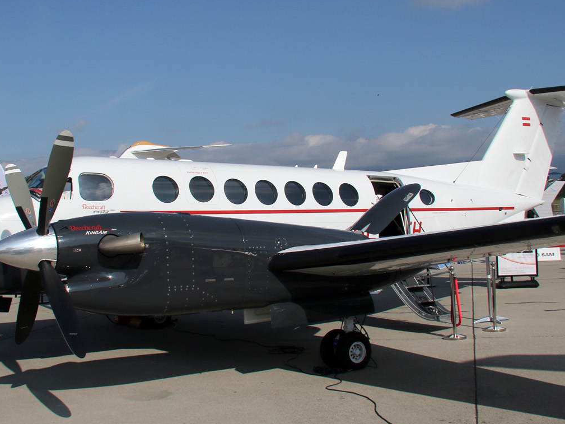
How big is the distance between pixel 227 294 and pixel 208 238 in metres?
0.66

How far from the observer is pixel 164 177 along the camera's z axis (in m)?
8.00

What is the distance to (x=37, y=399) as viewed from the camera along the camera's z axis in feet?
17.3

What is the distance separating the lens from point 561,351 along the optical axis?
724 cm

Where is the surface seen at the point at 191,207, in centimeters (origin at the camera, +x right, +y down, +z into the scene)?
(-144, -7, 804)

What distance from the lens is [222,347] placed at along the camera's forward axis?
772cm

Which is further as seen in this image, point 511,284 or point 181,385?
point 511,284

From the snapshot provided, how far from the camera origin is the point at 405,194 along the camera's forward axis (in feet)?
27.3

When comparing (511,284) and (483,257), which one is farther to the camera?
(511,284)

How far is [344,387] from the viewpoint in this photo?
5788mm

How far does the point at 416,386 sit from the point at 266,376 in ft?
5.76

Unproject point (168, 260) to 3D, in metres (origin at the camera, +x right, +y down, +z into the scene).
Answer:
(-1.22, 0.52, 5.38)

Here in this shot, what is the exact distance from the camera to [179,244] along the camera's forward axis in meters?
5.47

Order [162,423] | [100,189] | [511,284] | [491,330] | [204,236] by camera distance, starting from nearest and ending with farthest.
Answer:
[162,423]
[204,236]
[100,189]
[491,330]
[511,284]

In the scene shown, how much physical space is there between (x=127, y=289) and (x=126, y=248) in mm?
431

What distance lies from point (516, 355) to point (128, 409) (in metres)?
5.12

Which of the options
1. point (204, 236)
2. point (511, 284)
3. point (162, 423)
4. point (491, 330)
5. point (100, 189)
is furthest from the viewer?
point (511, 284)

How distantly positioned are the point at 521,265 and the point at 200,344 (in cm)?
870

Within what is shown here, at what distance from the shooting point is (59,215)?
22.4 feet

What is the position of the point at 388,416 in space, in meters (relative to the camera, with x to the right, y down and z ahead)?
(0.99, 1.94, 4.83)

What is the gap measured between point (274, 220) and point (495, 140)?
21.9ft

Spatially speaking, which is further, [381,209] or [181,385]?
[381,209]

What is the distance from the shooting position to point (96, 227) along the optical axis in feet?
17.4
